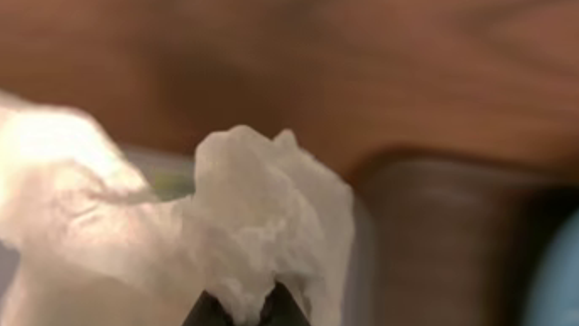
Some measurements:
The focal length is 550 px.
sensor-to-surface at (259, 321) distance: 0.083 metres
lens-to-surface at (232, 166) distance: 0.099 metres
the surface at (505, 298) to the surface at (232, 166) straight line: 0.238 metres
measured depth of the surface at (409, 179): 0.308 metres
the surface at (456, 193) z distance from camera: 0.309 metres
distance from camera to the surface at (544, 137): 0.328 metres
the surface at (505, 298) observed depth: 0.294 metres
Distance (the surface at (259, 321), the surface at (544, 137)): 0.290 metres
